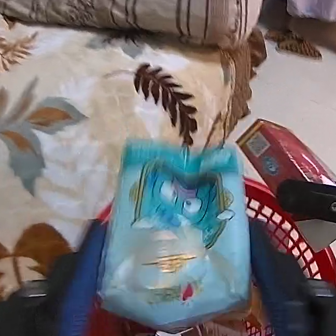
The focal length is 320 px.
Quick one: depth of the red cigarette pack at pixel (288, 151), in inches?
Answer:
6.9 inches
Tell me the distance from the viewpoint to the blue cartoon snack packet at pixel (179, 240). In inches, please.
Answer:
4.1 inches
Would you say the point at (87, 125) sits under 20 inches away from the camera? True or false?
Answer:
true
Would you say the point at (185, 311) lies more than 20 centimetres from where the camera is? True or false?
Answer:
false
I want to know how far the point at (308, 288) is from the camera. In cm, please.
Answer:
7.7 centimetres
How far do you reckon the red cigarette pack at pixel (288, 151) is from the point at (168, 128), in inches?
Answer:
7.6 inches
